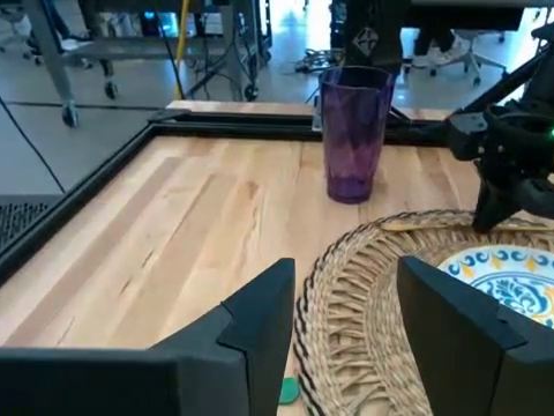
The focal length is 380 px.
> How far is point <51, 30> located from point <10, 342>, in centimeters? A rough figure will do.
303 centimeters
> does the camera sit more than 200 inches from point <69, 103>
no
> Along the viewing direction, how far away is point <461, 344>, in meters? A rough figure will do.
0.07 meters
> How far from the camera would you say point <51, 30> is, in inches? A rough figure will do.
108 inches
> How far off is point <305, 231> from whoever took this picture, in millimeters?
449 millimeters
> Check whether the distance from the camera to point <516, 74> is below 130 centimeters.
yes
